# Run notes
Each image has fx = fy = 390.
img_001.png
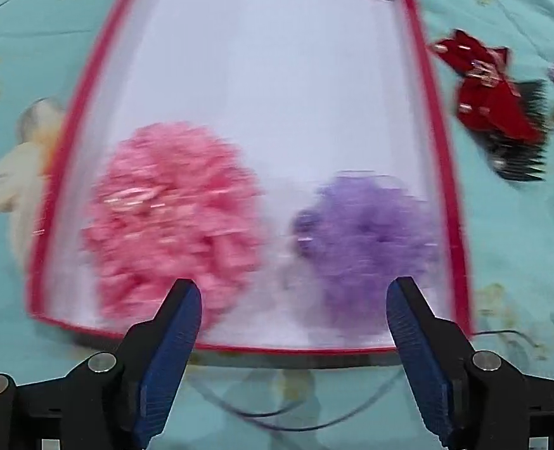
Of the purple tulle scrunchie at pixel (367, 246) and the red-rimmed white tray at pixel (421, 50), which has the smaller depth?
The purple tulle scrunchie is the nearer one.

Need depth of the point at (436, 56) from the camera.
Close to 0.259 m.

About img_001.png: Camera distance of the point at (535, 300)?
I'd say 0.196 m.

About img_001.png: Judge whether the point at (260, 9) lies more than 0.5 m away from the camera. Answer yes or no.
No.

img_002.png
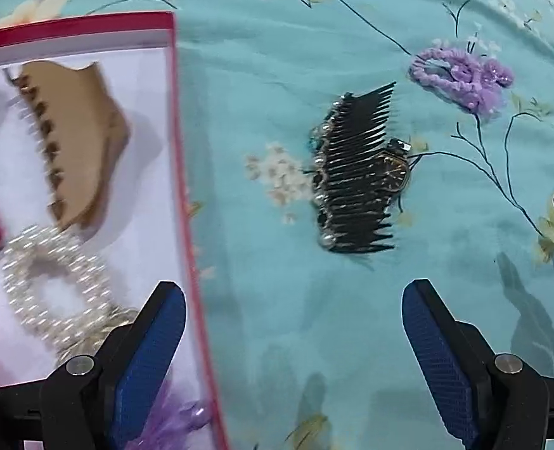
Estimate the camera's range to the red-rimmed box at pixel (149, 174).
The depth is 0.194 m.

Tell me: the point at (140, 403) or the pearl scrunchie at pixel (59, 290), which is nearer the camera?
The point at (140, 403) is nearer the lens.

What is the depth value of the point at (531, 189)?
Roughly 0.233 m.

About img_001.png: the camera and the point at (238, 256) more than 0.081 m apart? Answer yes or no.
Yes.

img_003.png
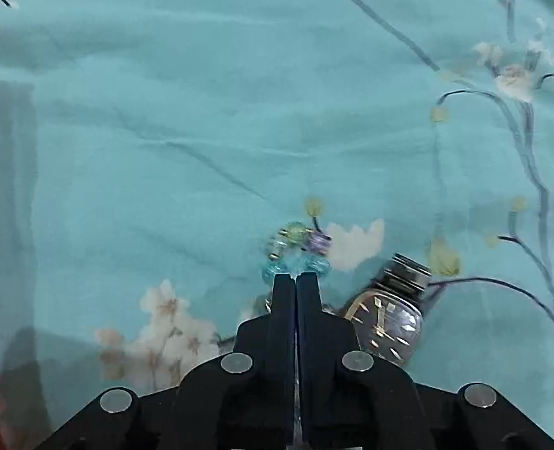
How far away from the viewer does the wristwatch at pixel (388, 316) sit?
About 0.145 m from the camera.

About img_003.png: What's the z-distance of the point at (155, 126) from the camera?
Maybe 0.145 m.

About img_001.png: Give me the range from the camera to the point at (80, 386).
Around 0.069 m.

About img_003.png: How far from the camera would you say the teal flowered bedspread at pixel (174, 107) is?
It's roughly 0.148 m from the lens.

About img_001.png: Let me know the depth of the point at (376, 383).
About 0.184 m from the camera.

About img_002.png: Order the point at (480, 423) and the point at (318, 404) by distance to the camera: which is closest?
The point at (480, 423) is closer.

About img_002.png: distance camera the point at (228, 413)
Approximately 0.154 m.

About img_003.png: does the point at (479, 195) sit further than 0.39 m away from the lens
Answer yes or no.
No.

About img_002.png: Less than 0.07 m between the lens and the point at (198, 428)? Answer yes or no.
No.

